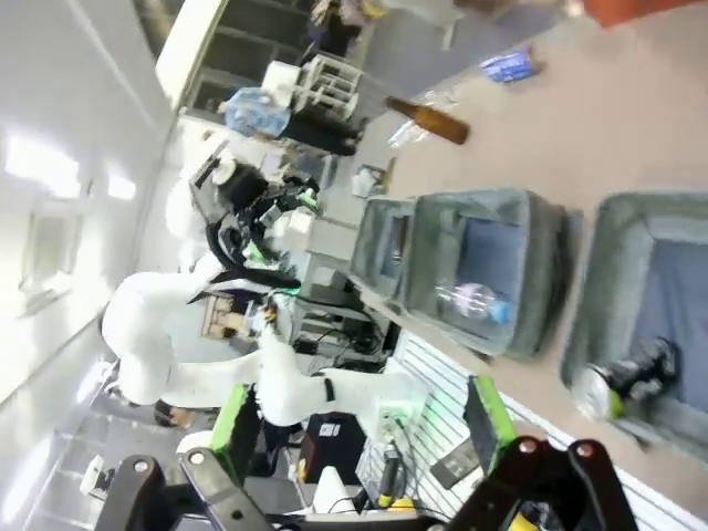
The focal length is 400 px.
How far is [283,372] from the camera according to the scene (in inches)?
35.00

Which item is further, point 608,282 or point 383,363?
point 383,363

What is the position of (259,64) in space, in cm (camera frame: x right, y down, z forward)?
(-139.5, -306.5, 522.9)

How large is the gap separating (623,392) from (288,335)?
2260mm

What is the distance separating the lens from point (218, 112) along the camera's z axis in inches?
205.07

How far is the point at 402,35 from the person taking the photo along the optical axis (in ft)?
12.686

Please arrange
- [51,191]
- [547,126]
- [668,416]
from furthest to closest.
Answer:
[51,191], [547,126], [668,416]

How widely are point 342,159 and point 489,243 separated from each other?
446.5cm

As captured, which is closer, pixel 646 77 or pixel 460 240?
pixel 646 77

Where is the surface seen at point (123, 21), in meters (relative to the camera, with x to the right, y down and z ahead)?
(-2.001, -2.174, 2.546)

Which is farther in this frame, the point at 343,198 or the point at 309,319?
the point at 343,198

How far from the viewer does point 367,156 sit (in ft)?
13.300

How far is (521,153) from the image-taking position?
24.56 inches

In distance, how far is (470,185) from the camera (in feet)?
2.475

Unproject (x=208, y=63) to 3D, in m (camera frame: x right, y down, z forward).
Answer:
(-2.145, -3.077, 5.052)

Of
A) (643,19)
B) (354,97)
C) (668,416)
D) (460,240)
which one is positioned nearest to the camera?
(668,416)

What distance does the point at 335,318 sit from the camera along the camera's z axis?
111.71 inches

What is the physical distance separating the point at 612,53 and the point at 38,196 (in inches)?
119.67

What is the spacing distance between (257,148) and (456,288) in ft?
14.462

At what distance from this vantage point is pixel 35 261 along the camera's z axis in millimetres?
2212

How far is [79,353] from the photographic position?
3362mm

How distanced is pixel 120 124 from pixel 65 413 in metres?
2.969

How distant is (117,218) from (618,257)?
478.4 centimetres
